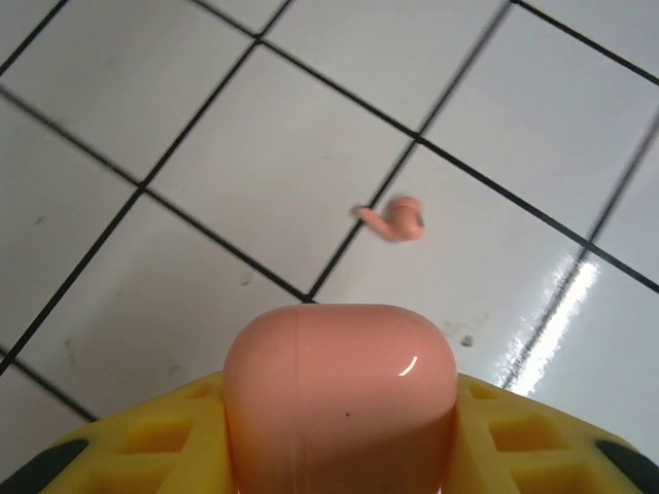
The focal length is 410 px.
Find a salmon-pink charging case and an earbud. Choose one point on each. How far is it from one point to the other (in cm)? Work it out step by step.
Salmon-pink charging case: at (342, 391), depth ~ 6.8 cm
Earbud: at (402, 225), depth ~ 19.0 cm
Gap across the image ~ 4.7 cm
Depth gap = 19.0 - 6.8 = 12.2 cm
Straight-line distance = sqrt(gap across the image**2 + depth gap**2) = sqrt(4.7**2 + 12.2**2) = 13.1 cm
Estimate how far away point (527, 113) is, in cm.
21.1
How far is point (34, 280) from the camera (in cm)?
19.4
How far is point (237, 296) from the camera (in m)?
0.194
